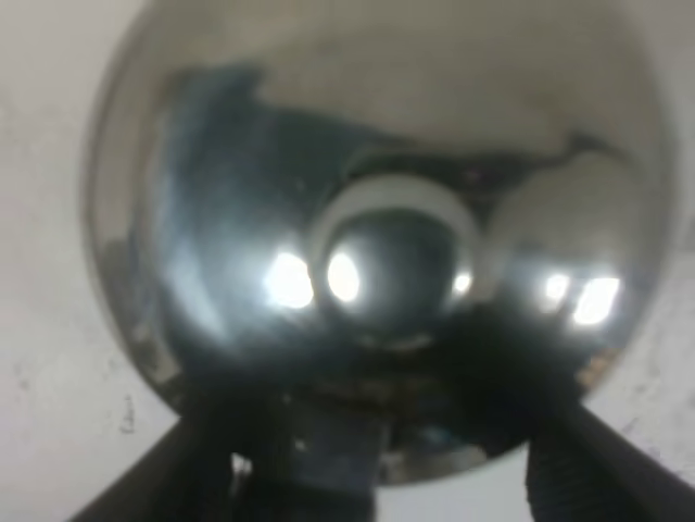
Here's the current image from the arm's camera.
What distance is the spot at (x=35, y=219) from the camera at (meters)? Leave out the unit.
0.17

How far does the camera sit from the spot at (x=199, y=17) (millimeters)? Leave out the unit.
158

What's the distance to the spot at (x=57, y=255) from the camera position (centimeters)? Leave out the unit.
17

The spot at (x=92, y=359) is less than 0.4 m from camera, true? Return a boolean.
True

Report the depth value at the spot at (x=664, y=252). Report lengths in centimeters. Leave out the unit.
18

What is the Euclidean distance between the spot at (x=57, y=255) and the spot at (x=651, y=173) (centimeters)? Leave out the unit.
16

